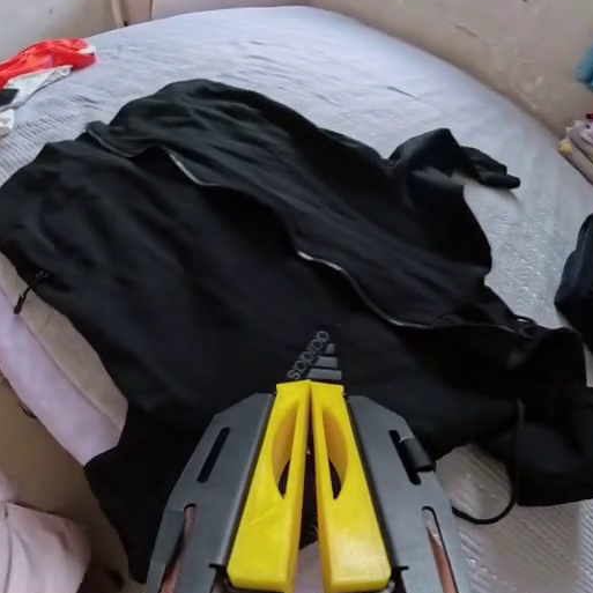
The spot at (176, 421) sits 24 cm from the camera.
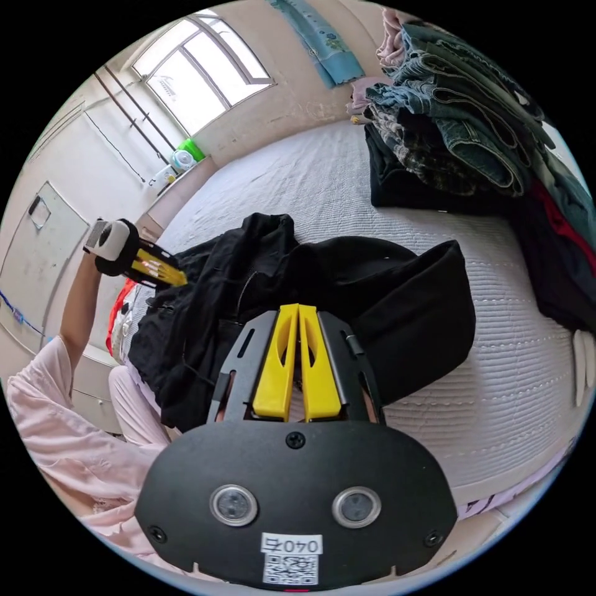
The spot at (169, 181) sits 129 cm from the camera.
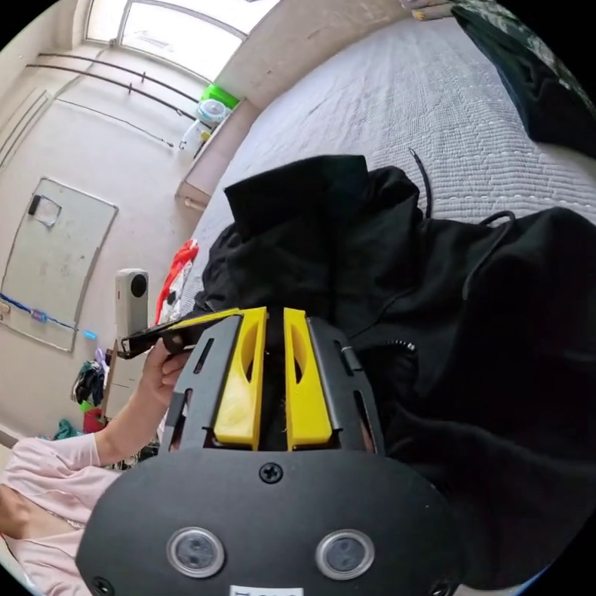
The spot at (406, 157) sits 29 cm from the camera.
